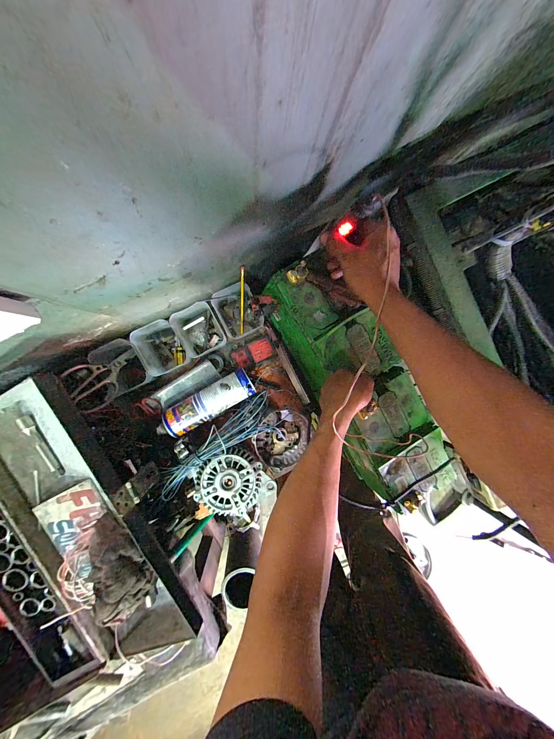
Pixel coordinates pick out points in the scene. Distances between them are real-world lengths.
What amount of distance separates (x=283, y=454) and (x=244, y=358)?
250 mm

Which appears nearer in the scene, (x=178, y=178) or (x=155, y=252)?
(x=178, y=178)

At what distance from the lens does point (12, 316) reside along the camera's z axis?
26.3 cm

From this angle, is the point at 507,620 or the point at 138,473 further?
the point at 507,620

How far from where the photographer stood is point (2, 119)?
0.416 ft

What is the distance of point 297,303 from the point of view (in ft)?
1.65

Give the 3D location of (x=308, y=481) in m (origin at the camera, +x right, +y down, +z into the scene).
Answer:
(0.040, 0.141, 0.322)

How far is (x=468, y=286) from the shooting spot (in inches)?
14.79

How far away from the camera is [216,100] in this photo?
0.17 m

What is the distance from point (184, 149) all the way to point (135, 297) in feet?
0.89

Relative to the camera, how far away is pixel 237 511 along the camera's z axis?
0.52 m

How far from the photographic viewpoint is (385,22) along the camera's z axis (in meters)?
0.18

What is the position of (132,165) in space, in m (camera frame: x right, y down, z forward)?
(-0.104, -0.148, 0.185)

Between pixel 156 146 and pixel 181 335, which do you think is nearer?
pixel 156 146

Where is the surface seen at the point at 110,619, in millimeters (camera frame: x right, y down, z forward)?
(-263, 396, 405)

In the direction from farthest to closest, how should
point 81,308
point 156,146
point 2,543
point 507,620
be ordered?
point 507,620
point 2,543
point 81,308
point 156,146

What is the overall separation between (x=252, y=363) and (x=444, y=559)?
1.37 metres

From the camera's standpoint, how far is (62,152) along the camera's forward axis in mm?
156

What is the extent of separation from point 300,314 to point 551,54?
1.607ft

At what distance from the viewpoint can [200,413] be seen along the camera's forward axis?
538mm

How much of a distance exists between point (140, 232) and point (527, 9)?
1.395ft

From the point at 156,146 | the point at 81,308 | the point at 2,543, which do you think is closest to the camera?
the point at 156,146

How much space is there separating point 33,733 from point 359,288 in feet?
3.85
